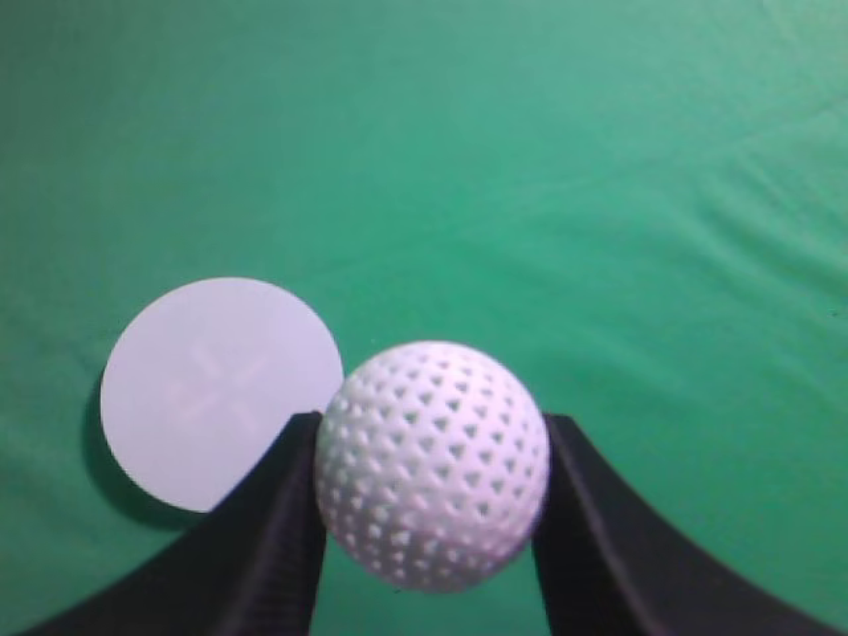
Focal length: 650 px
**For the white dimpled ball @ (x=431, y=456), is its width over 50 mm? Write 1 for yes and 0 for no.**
0

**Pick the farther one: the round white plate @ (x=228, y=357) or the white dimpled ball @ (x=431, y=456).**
the round white plate

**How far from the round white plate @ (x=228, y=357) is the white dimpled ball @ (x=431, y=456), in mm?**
approx. 262 mm

